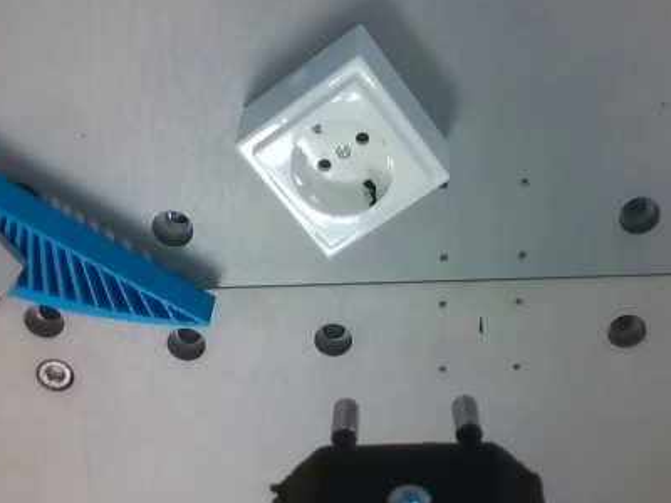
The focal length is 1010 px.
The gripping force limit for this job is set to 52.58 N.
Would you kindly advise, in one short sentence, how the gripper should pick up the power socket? Grip it gently by two opposite sides of its square housing, keeping clear of the round recess.
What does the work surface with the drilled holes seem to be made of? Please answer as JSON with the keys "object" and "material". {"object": "work surface", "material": "metal"}
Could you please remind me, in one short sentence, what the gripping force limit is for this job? The gripping force limit is 52.58 N.
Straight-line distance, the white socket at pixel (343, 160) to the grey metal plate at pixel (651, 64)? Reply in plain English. They're about 13.4 centimetres apart.
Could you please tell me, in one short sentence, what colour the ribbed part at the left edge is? The ribbed part is blue.
